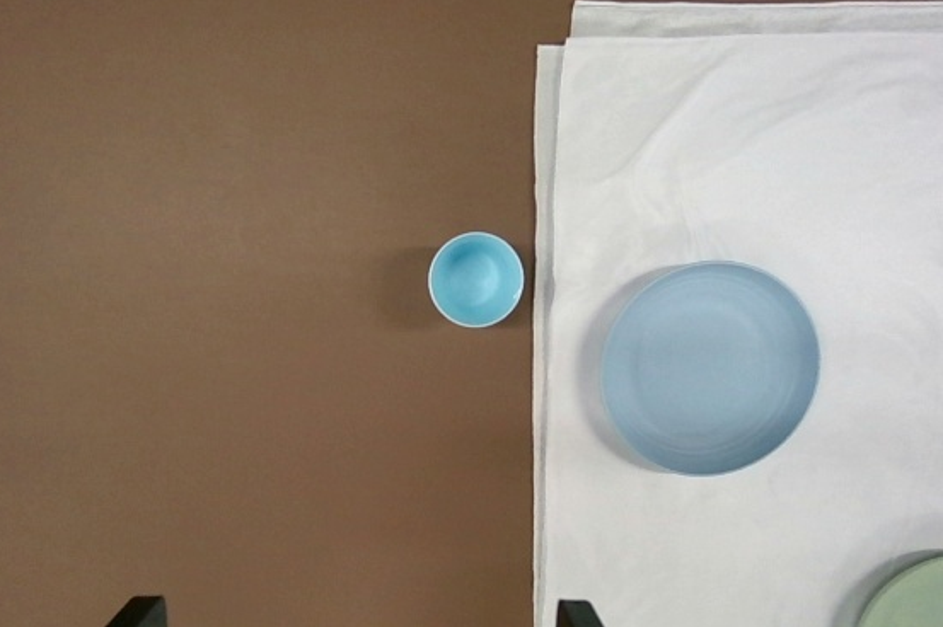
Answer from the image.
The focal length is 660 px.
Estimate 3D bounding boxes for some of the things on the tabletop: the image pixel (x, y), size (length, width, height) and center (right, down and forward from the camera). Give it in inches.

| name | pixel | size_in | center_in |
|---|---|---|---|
| light blue cup | [474, 280] | [3.2, 3.1, 1.3] | [0.1, -1.2, 24.0] |

